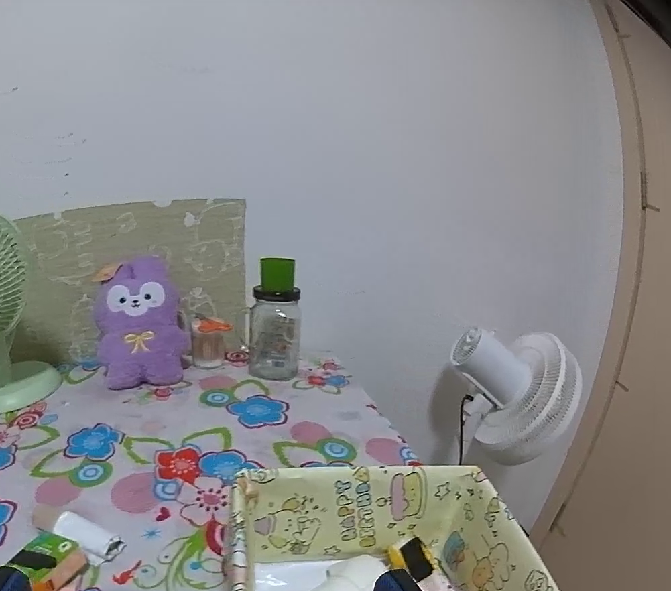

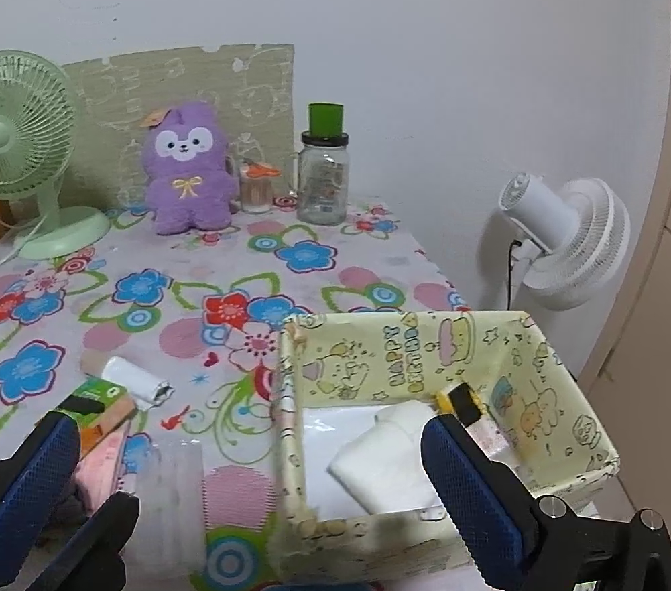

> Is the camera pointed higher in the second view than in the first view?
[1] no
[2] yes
[1] no
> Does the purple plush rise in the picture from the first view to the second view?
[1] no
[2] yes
[2] yes
